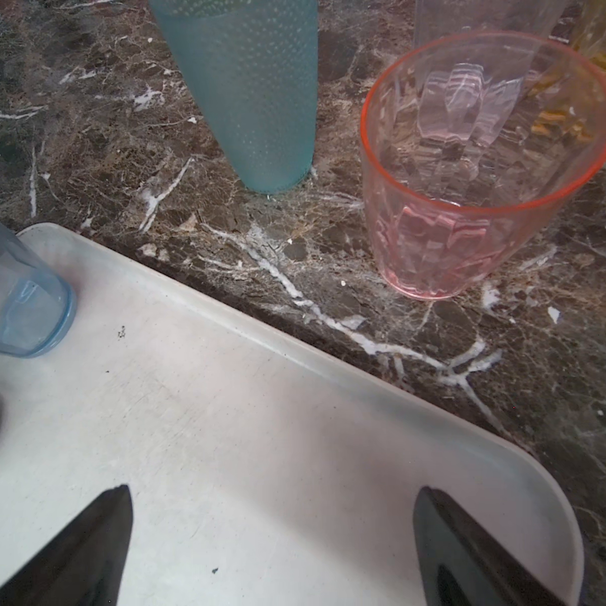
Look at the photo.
Input: I'm teleoperating. How do I nudge the gripper in its own frame to get to the short pink tumbler at x=491, y=118, in cm?
Output: 10.4 cm right, 9.2 cm up, 11.4 cm forward.
Input: I'm teleoperating. How do I nudge the gripper in its own frame to get to the teal tumbler at x=241, y=45, in cm?
Output: 1.0 cm left, 11.9 cm up, 12.2 cm forward.
Input: The gripper needs to line up with the tray at x=275, y=457; what side-to-side move does that take, in cm?
Output: 0.5 cm right.
Input: Approach-axis distance from fingertips to the tray at x=275, y=457, please. (in cm)
Output: 6.7 cm.
